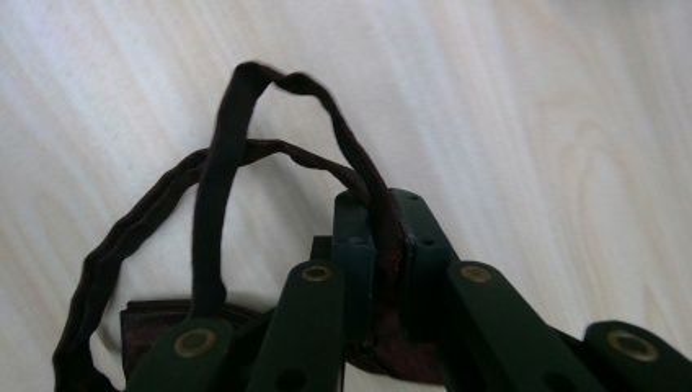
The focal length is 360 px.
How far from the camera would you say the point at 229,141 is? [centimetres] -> ~10.6 centimetres
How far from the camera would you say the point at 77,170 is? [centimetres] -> ~11.5 centimetres
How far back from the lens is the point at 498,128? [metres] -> ~0.141 metres
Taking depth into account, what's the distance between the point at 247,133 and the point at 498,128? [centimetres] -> ~9.7 centimetres
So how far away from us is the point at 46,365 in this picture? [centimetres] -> ~11.5 centimetres
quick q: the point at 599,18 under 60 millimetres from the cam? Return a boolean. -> false
